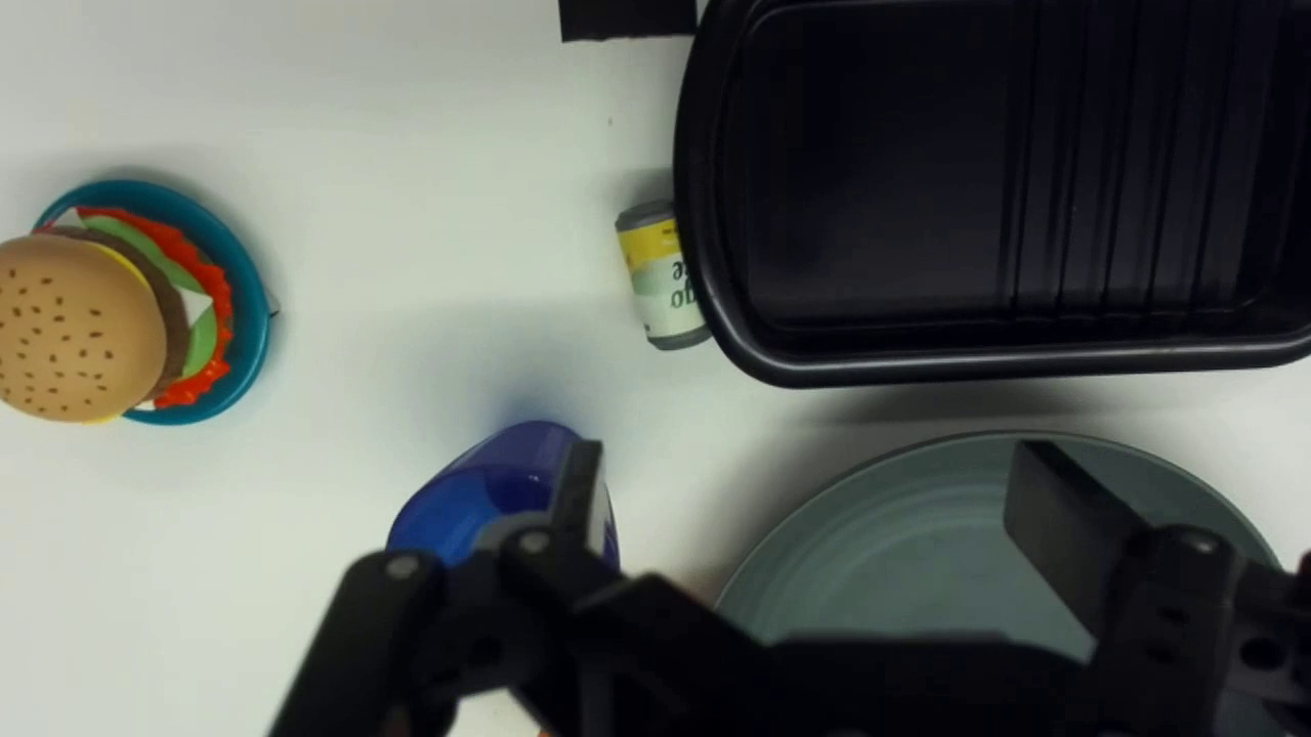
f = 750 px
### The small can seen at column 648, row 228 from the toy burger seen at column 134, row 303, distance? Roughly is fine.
7 in

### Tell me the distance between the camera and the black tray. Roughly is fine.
11 in

